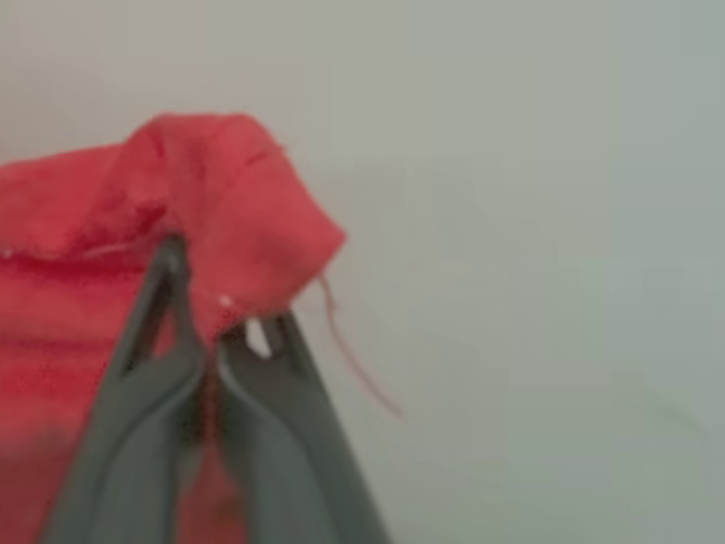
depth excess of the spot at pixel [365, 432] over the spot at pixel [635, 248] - 6.1 centimetres
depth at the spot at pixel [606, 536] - 38.0 centimetres
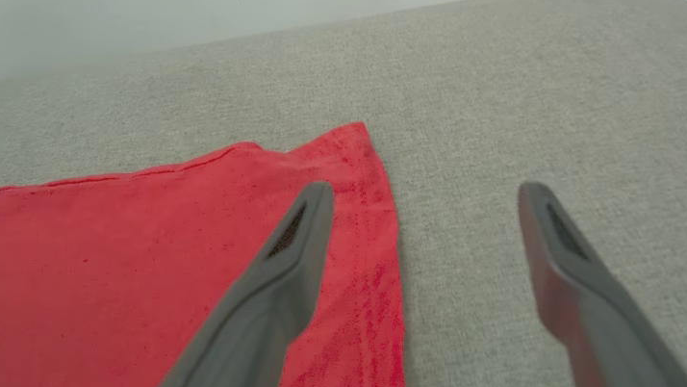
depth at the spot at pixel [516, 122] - 23.9 centimetres
